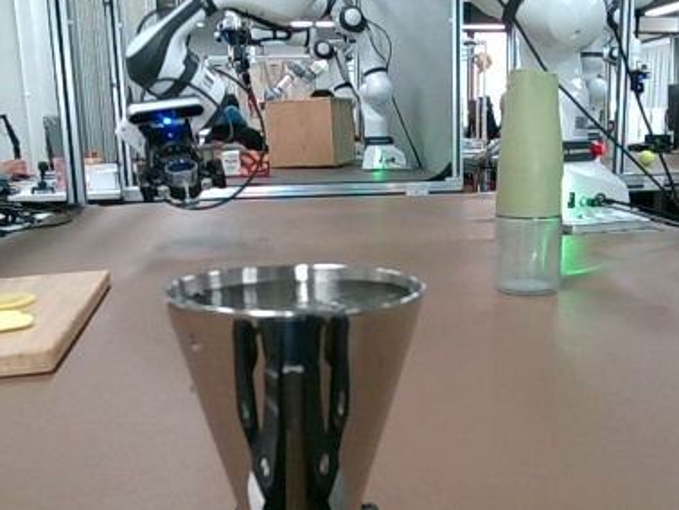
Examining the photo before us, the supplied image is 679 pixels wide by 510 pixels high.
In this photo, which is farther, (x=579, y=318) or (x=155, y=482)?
(x=579, y=318)

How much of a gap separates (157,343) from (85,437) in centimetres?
18.9

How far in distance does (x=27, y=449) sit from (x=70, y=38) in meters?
1.60

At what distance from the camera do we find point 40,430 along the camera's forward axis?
0.42m

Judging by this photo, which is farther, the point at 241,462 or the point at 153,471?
the point at 153,471

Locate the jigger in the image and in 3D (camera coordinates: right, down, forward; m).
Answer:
(293, 401), at (-0.007, 0.023, 0.109)

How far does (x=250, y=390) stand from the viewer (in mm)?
110

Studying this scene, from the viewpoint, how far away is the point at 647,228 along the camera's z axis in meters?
1.17

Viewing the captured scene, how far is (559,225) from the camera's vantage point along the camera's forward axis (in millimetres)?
734

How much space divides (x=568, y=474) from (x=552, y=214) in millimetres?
419

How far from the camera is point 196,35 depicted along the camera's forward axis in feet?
3.98

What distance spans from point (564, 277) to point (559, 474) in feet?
1.64

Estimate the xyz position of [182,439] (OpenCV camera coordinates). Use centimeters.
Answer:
(-9.3, 10.9, 40.7)

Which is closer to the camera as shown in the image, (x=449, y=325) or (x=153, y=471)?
(x=153, y=471)

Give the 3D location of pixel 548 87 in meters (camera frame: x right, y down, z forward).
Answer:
(0.213, -0.171, 0.712)

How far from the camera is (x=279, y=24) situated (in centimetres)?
123.2

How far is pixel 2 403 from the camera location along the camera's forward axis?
0.47 m

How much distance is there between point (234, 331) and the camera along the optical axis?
0.11 metres
